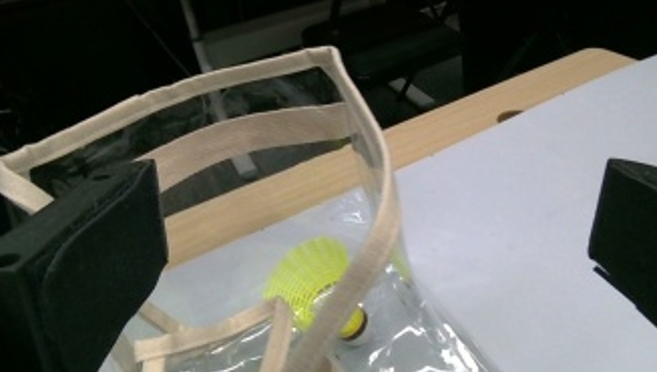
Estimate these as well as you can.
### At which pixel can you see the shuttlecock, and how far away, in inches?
x=318, y=286, 12.2 in

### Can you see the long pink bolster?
Nope.

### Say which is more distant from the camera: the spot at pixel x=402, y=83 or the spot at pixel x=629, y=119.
spot at pixel x=402, y=83

